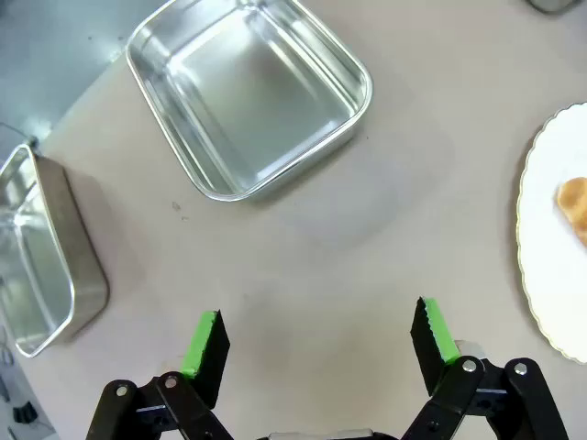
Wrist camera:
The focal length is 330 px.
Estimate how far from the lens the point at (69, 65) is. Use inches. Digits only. 57.7
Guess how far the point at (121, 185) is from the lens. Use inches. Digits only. 10.7
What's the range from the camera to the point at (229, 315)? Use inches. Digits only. 9.6
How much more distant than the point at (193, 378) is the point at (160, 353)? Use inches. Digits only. 6.1
